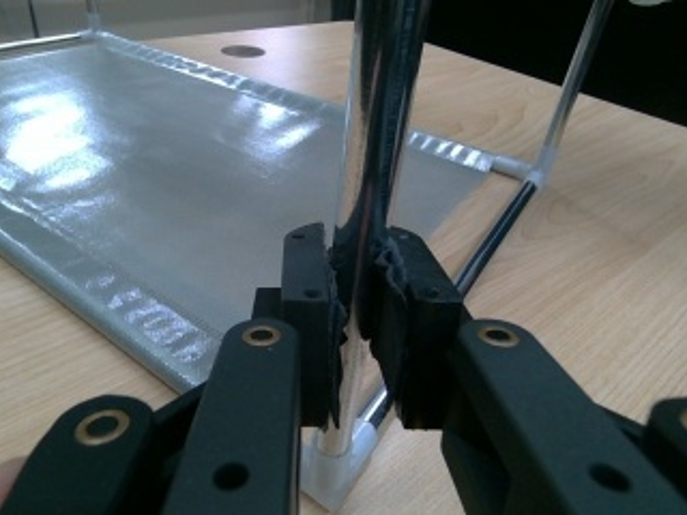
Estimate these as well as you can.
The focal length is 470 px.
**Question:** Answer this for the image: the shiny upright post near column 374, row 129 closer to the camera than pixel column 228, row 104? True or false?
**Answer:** True

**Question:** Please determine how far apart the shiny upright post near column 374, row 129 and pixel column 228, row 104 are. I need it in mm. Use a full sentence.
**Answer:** distance from the shiny upright post near column 374, row 129 to pixel column 228, row 104 is roughly 339 millimetres

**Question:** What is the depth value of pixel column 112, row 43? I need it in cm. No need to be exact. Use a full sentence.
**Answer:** From where the picture was taken, pixel column 112, row 43 is about 48 centimetres away.

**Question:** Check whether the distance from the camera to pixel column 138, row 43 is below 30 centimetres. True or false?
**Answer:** False

